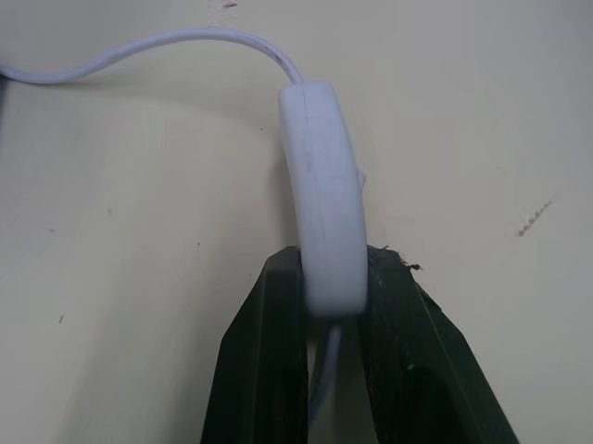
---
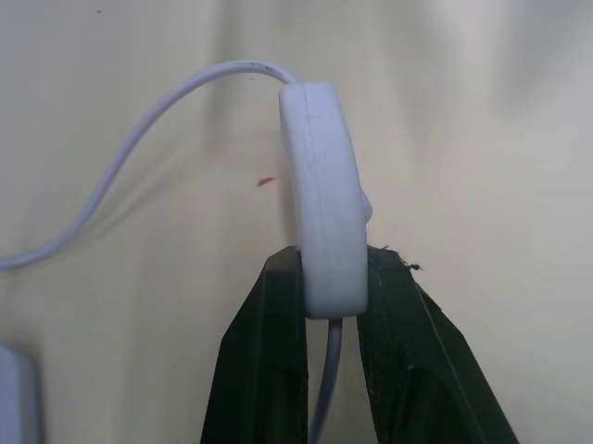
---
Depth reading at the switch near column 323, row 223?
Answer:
0.074m.
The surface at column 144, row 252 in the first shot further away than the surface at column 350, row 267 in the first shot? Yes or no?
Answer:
Yes.
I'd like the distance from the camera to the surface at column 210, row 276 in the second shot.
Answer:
0.130m.
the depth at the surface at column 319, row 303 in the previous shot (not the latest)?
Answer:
0.073m.
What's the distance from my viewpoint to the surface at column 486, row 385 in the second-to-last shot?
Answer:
0.059m.
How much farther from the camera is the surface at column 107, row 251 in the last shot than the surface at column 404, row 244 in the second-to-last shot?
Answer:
0.034m.
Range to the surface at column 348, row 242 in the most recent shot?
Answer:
0.073m.
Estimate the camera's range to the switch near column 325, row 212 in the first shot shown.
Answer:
0.075m.
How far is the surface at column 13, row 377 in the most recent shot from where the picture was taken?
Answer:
0.114m.
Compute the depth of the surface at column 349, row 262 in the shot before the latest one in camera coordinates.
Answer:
0.073m.
